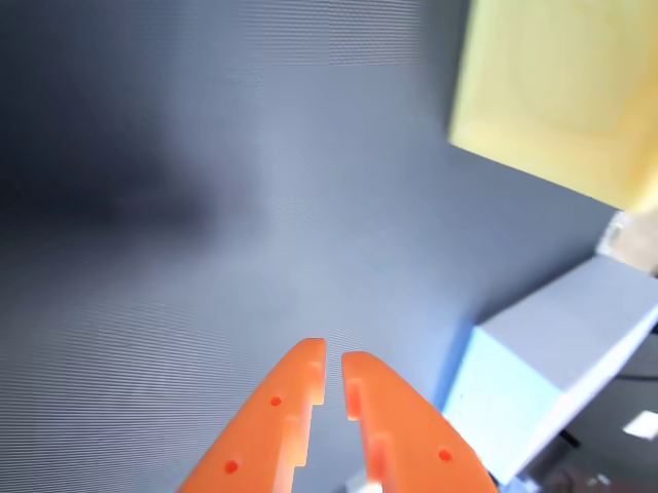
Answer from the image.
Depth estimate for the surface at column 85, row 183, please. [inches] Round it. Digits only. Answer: 4
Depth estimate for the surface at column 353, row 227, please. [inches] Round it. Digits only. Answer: 7
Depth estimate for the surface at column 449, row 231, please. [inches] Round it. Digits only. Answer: 9
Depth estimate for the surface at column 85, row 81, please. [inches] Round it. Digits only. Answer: 4
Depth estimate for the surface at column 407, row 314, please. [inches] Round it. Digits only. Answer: 11
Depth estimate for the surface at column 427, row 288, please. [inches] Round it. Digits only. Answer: 10
